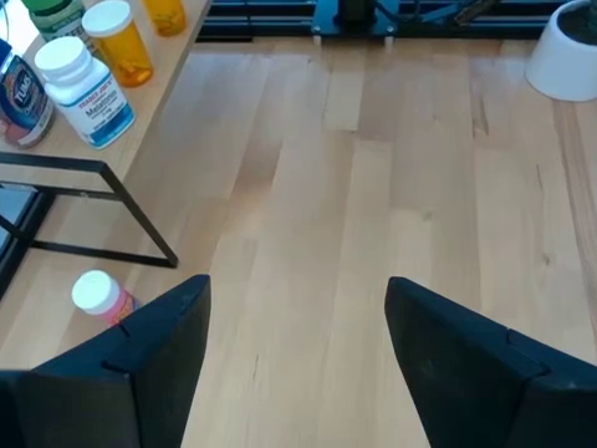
how wide would u say the white bottle @ (81, 87) is
[centimetres] Leave out the unit.
=> 4.9
how far the white bottle @ (81, 87) from the pink bottle @ (103, 299)
[centimetres] Leave out the unit.
=> 18.2
If I'm looking through this camera, how far away is the white bottle @ (81, 87), in centimetres? Leave out the unit.
=> 31.0
